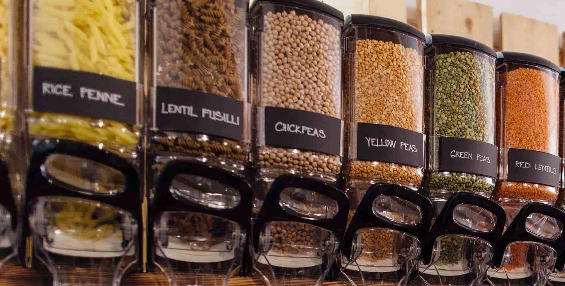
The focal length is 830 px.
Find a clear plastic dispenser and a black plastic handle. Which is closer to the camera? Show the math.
Clear plastic dispenser: at (383, 102), depth ~ 136.3 cm
Black plastic handle: at (69, 191), depth ~ 108.0 cm
Comparison: 108.0 < 136.3
Closer to the camera: black plastic handle
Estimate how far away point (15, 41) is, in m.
1.132
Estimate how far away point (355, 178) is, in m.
1.333
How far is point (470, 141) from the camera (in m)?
1.418
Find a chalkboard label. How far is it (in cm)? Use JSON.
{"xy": [84, 94], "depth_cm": 110.0}
